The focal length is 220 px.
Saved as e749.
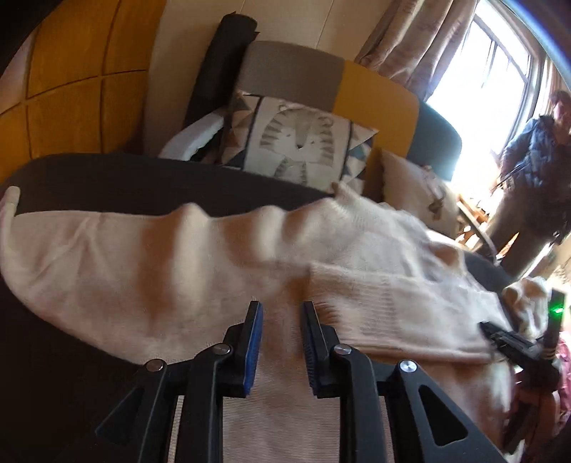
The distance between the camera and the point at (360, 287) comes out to 7.8 inches.
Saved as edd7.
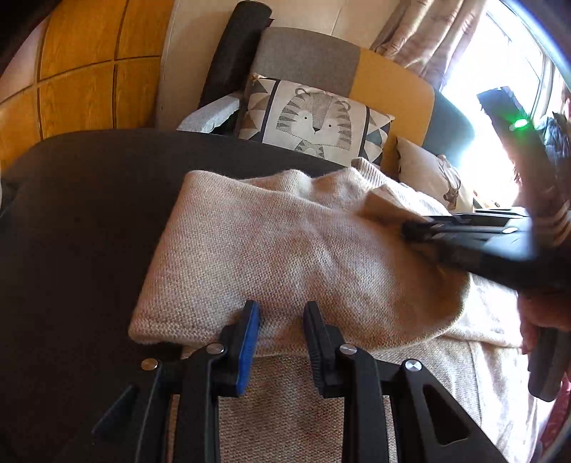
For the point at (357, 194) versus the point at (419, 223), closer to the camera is the point at (419, 223).
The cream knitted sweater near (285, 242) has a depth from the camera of 6.3 inches.
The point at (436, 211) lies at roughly 12.1 inches from the camera.
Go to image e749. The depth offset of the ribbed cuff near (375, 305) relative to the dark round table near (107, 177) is -2.7 inches.
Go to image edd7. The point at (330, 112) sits 23.9 inches from the camera.
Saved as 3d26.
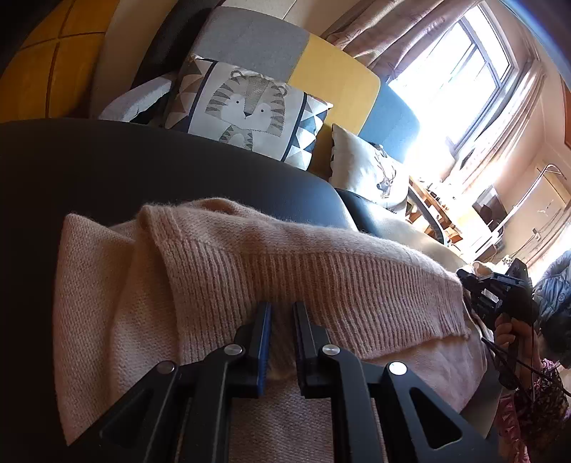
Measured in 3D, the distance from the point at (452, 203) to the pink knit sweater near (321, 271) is 65.2 inches.
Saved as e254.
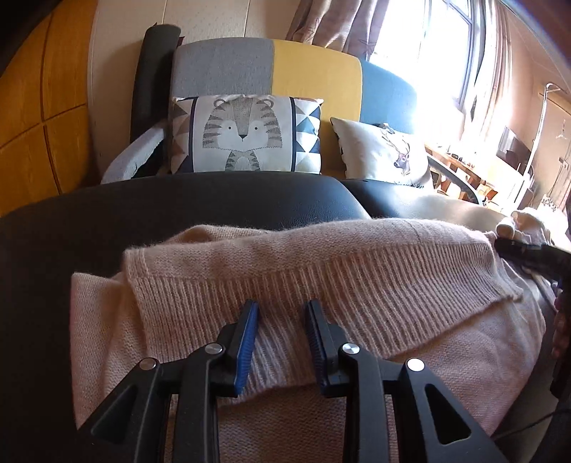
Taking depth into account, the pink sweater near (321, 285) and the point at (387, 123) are 39.3 inches apart.
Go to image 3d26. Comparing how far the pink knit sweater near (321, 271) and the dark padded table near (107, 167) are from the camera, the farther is the dark padded table.
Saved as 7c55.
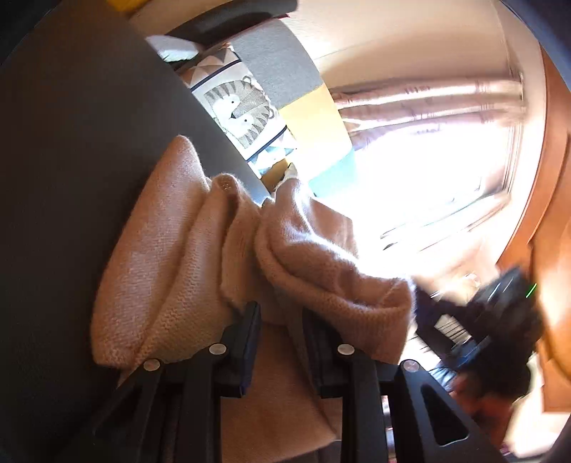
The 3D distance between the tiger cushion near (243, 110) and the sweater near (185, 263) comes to 27.1 inches.
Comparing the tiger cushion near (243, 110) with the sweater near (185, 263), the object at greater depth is the tiger cushion.
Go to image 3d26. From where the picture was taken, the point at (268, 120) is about 23.5 inches away.
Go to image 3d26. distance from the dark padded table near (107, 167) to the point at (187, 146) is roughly 4.3 inches
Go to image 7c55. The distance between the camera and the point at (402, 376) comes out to 2.4 inches.
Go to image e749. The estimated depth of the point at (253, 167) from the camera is 26.8 inches.
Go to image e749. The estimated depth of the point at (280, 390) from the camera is 5.1 inches.
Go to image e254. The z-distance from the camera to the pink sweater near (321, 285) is 4.9 inches.
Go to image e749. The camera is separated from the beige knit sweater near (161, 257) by 6.8 inches.
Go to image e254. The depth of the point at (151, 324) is 4.0 inches.
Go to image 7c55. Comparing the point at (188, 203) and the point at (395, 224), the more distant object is the point at (395, 224).
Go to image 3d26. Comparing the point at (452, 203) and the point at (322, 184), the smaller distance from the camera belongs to the point at (322, 184).
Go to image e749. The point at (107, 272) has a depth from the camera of 6.0 inches.
